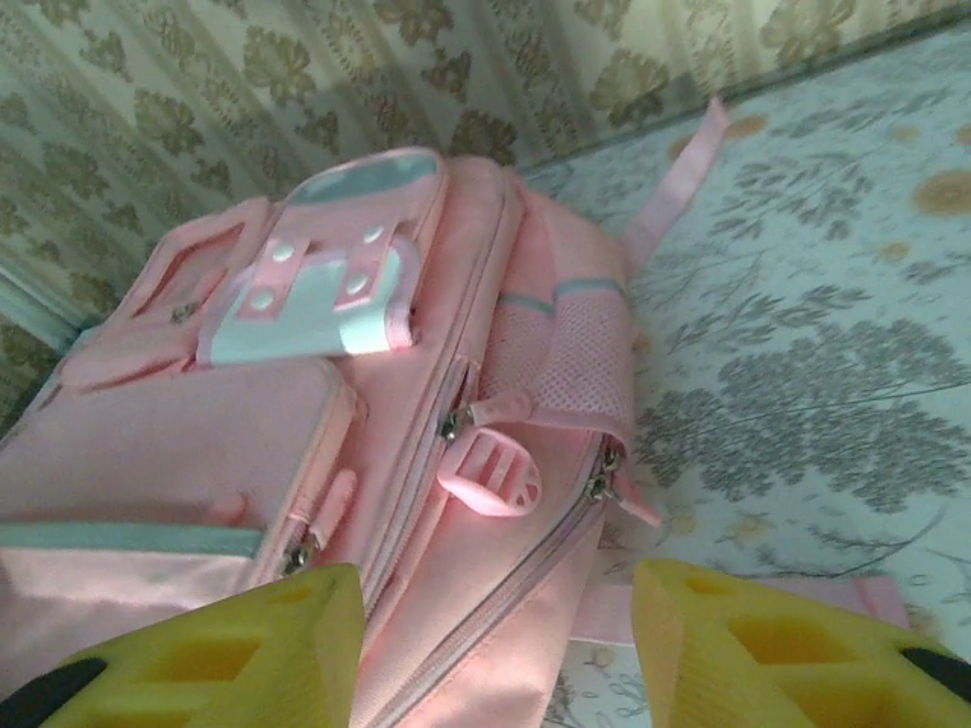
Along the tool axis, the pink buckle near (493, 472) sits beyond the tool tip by 114 millimeters.
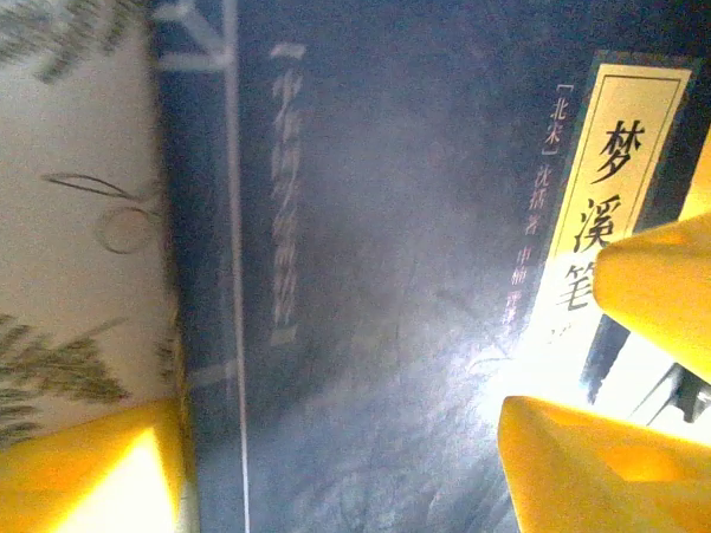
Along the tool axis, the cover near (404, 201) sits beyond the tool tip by 14 millimeters.
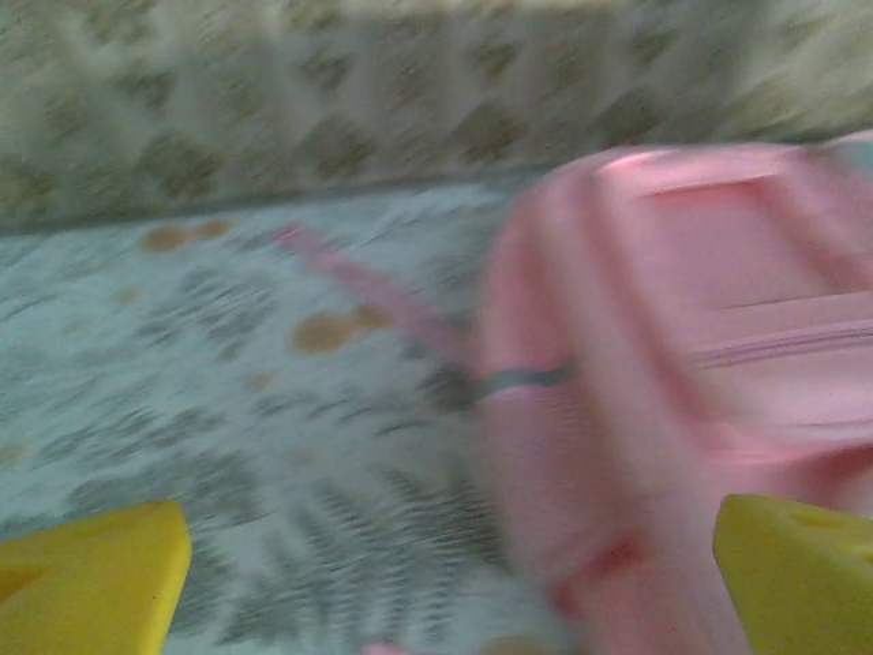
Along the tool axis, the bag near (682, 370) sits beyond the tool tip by 92 millimeters.
